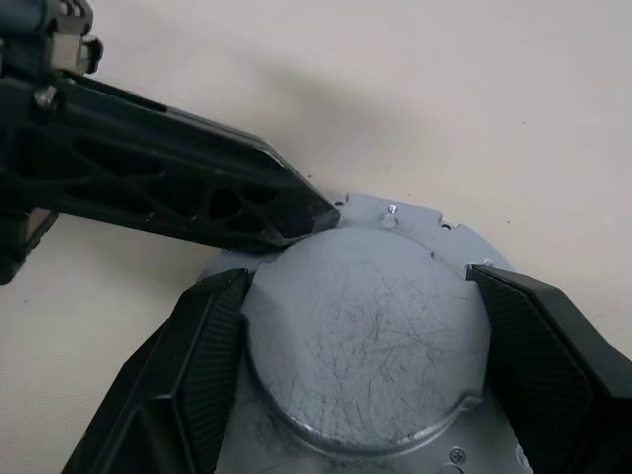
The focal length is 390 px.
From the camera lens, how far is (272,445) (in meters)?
0.08

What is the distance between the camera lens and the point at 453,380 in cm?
7.7

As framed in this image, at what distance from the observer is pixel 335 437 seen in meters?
0.07

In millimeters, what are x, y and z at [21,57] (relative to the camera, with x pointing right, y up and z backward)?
(-52, 32, -69)

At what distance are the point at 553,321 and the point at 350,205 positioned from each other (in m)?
0.06

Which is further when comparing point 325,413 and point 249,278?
point 249,278

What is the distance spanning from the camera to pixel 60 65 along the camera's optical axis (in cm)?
7.6

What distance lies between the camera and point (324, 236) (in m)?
0.10

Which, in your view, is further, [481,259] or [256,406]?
[481,259]

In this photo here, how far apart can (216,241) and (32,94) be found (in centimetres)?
4.8

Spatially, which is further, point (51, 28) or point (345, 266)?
point (345, 266)

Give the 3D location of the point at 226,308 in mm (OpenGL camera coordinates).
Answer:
(-17, -15, -79)

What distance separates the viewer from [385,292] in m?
0.09

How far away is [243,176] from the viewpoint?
0.09 metres

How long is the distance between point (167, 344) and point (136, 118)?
0.04 meters

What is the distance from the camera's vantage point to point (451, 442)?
7.3 cm

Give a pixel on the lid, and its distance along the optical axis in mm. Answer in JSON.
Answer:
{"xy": [366, 336], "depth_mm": 83}
